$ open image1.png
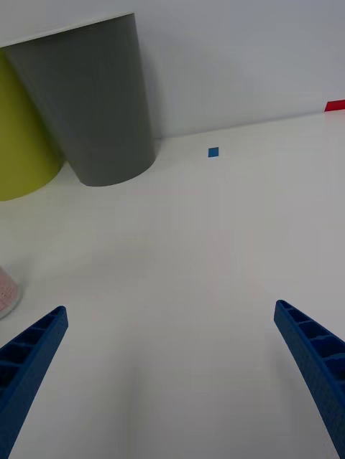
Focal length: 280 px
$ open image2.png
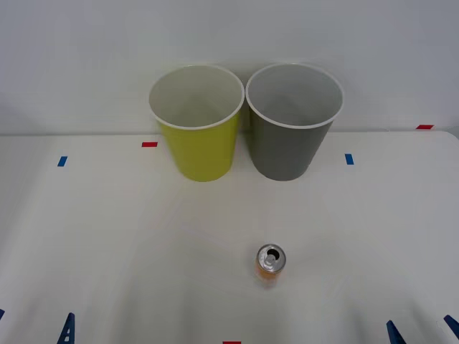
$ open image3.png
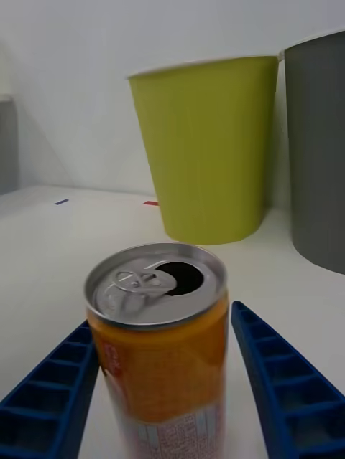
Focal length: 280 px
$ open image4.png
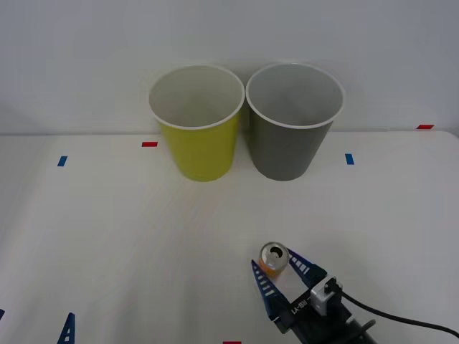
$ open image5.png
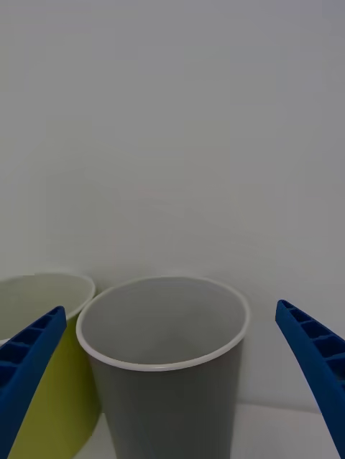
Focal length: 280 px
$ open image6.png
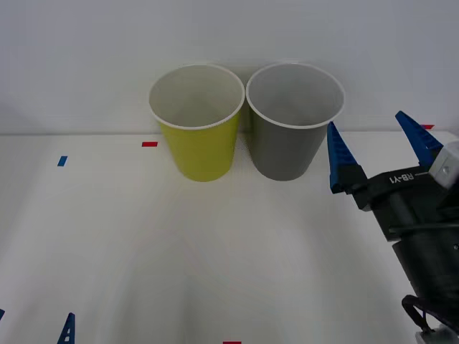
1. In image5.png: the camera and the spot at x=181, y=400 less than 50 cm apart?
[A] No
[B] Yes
[B] Yes
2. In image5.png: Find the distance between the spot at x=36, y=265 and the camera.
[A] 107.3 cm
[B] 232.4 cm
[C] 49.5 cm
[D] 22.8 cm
[C] 49.5 cm
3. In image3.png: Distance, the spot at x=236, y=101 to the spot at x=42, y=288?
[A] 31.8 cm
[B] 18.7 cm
[A] 31.8 cm
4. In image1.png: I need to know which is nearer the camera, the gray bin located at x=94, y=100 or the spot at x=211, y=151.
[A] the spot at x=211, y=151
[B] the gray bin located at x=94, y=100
[B] the gray bin located at x=94, y=100
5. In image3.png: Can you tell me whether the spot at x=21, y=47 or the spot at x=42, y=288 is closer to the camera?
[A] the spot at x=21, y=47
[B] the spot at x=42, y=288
[B] the spot at x=42, y=288
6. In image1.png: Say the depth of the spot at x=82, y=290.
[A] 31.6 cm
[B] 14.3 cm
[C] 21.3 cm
[A] 31.6 cm
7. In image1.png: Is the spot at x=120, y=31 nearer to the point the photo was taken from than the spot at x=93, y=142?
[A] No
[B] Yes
[B] Yes
